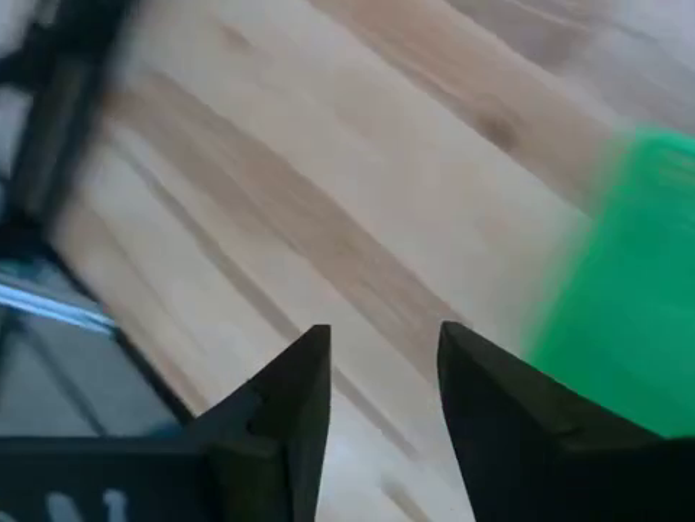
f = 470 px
How should I move, left or right, to get my gripper in line with the green basket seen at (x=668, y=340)?
Right, no doubt.

What's the forward offset of the green basket from the fingertips along the tool axis?
Around 0.102 meters forward.

